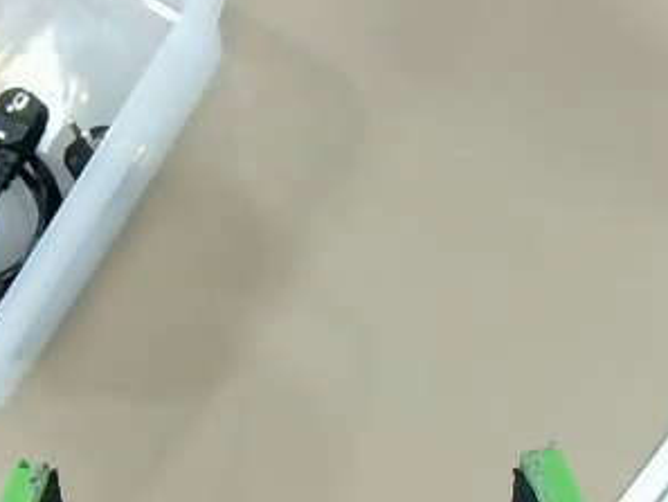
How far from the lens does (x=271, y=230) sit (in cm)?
50.1

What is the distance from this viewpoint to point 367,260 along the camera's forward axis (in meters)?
0.494

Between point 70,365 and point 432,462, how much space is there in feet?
0.773

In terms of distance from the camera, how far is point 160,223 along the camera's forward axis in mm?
508

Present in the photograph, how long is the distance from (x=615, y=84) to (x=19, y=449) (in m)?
0.452

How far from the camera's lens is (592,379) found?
47.4cm

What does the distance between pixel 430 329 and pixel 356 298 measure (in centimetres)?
4.9

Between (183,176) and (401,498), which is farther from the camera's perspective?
(183,176)

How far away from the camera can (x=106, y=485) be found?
1.608 feet

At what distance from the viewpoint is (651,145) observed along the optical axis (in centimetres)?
48.8

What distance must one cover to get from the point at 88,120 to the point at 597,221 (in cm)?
32.8

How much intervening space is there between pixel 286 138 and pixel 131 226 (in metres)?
0.113

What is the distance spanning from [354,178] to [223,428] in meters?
0.173

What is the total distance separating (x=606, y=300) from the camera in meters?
0.479

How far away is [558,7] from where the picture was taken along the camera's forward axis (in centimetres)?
50.3

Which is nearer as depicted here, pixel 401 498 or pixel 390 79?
pixel 401 498

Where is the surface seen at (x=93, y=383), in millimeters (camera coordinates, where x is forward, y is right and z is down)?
(499, -153, 84)

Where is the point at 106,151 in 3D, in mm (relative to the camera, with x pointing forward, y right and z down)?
(395, -113, -50)

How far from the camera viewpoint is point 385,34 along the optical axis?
51.1 centimetres

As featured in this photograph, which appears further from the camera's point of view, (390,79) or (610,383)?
(390,79)

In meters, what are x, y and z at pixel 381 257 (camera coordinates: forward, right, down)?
(0.494, 0.029, 0.004)
